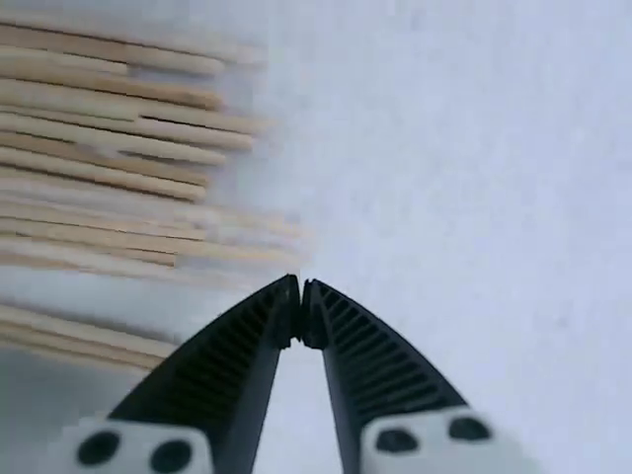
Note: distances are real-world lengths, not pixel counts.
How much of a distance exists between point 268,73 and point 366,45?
3.9 cm

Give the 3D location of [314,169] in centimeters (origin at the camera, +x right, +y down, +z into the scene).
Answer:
(0.1, -2.5, 17.7)

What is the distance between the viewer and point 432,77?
0.580 ft

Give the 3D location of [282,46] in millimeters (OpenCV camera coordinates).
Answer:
(-10, -68, 167)

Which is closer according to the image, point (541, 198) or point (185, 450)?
point (185, 450)

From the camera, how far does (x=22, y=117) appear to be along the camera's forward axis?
15.5 cm

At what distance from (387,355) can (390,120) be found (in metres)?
0.108

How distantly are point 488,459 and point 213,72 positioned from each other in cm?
14.6

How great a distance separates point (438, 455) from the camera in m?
0.070

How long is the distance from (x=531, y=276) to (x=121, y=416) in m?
0.177

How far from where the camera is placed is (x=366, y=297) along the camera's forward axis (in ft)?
0.624

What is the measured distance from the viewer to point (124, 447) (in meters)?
0.071

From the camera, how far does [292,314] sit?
0.413 feet

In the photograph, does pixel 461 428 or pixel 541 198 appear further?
pixel 541 198

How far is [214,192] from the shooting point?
17.3cm

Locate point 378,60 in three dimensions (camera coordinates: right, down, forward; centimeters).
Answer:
(2.6, -6.6, 17.3)

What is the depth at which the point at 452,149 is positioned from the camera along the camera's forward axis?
0.601ft

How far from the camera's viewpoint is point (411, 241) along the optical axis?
188 mm

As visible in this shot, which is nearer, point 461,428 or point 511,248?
point 461,428

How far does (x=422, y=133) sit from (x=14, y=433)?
0.667 ft

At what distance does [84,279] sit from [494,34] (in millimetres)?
186
